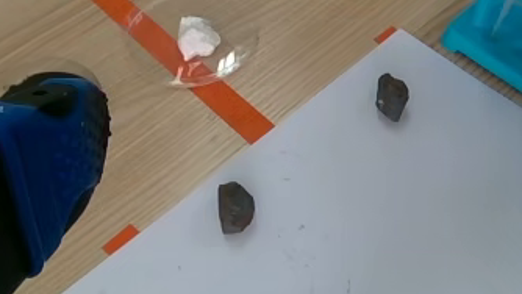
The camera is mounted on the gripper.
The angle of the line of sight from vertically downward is 34°.
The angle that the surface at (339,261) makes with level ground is 0°.
